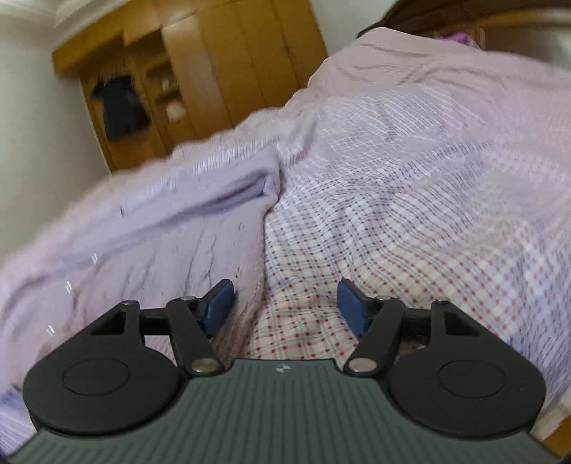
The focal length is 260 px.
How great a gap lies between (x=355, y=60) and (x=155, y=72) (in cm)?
307.9

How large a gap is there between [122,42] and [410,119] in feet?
12.54

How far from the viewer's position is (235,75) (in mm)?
2643

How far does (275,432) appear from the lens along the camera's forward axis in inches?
1.51

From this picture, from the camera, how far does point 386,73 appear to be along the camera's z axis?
88.3 cm

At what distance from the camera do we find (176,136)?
9.836 feet

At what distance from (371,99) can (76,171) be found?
3.59 m

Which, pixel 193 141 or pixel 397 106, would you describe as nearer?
pixel 397 106

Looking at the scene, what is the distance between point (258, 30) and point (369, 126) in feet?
9.59

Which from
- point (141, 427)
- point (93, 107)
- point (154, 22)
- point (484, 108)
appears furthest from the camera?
point (93, 107)

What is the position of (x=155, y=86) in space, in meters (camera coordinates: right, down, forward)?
(-1.719, -1.973, 3.007)

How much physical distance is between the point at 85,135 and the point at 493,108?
4.33 metres

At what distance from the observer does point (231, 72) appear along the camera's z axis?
262.6 cm

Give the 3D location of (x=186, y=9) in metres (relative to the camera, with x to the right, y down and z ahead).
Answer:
(-1.115, -2.613, 2.220)

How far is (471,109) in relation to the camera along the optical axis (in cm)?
43.0

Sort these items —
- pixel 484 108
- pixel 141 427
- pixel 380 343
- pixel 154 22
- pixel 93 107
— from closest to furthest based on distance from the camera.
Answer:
pixel 141 427 → pixel 380 343 → pixel 484 108 → pixel 154 22 → pixel 93 107

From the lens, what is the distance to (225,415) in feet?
0.14

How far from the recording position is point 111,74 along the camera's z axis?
2.86m

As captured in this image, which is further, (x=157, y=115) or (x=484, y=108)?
(x=157, y=115)

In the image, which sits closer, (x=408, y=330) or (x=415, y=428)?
(x=415, y=428)

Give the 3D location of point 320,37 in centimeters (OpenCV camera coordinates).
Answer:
(48.8, -234.5, 263.1)

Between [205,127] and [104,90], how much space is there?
6.130 feet

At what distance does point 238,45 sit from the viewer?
2.51 m
